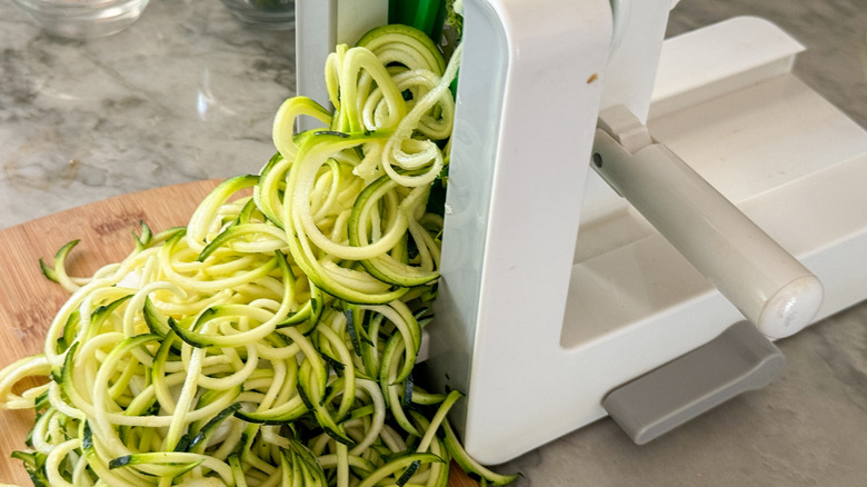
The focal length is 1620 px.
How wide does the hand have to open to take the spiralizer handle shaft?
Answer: 2.2 centimeters
